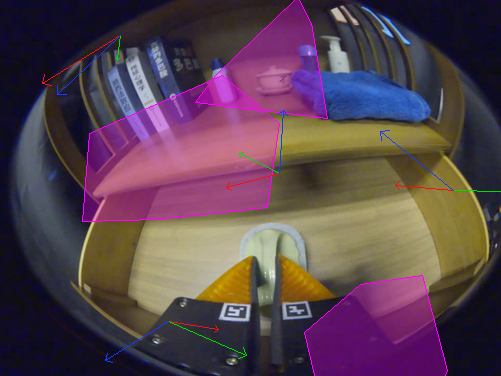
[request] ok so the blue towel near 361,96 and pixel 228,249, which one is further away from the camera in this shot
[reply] pixel 228,249
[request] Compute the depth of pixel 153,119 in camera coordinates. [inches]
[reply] 11.5
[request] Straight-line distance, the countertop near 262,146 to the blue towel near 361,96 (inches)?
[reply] 5.1
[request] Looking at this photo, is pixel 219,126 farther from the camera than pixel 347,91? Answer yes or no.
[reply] yes
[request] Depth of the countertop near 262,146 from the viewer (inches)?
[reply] 6.3
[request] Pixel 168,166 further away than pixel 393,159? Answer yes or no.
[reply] no
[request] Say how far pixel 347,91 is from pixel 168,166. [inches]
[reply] 8.8
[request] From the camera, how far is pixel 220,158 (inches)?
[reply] 6.4
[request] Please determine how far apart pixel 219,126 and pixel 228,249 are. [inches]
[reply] 7.8
